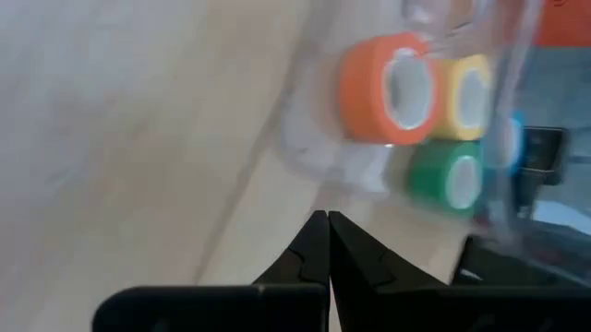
[request] Tell me how far it is between the point at (200, 151) and the point at (46, 153).
[1] 1.2 inches
[2] 2.1 inches
[reply] 2
[request] Which is nearest the camera out of the point at (200, 151) and the point at (98, 101)?
[1] the point at (98, 101)
[2] the point at (200, 151)
[reply] 1
[request] How much more distant than the point at (239, 21) is the point at (546, 133)?
[1] 8.6 inches
[2] 5.1 inches
[reply] 2
[request] Camera-to-point at (443, 218) range?
[1] 29.6 inches
[2] 17.2 inches
[3] 10.0 inches
[reply] 3
[request] depth from camera for the point at (46, 153)
[1] 2.8 inches
[2] 4.0 inches
[3] 5.6 inches
[reply] 2
